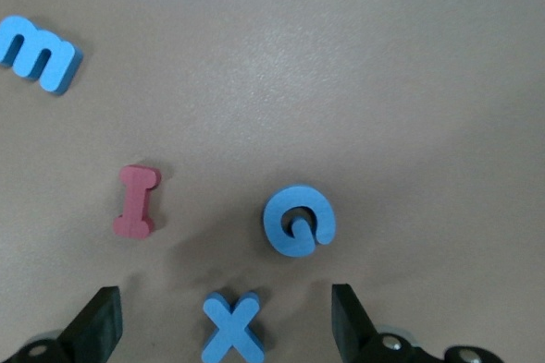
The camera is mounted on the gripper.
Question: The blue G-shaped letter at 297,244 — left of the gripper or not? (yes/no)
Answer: no

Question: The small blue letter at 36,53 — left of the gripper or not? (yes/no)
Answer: yes

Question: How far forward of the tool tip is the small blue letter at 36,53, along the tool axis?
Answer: about 0.7 centimeters

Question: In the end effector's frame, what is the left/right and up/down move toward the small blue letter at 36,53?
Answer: 8.4 centimeters left; 10.8 centimeters up

